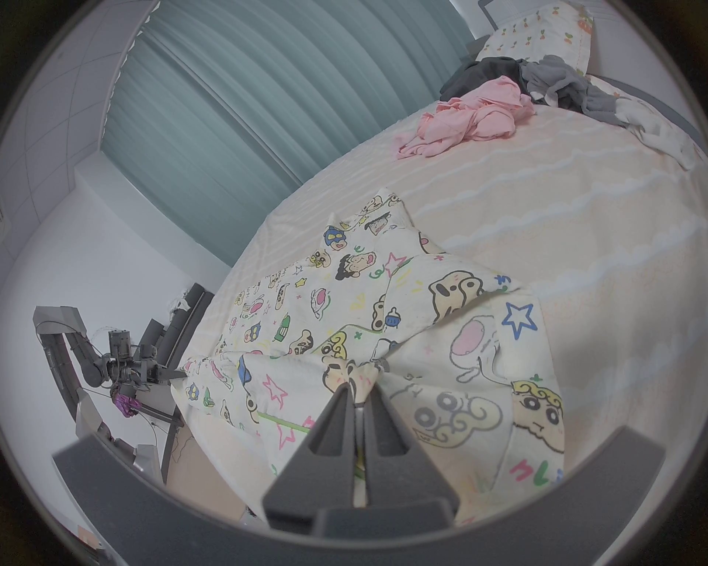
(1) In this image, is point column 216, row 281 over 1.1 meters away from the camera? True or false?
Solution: true
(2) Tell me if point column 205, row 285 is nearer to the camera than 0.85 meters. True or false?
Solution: false
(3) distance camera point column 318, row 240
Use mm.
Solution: Roughly 401 millimeters.
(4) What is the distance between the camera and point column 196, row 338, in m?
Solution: Around 0.694 meters.
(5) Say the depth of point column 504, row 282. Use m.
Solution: The depth is 0.108 meters.
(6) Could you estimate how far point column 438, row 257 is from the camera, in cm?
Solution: Its depth is about 15.7 centimeters.
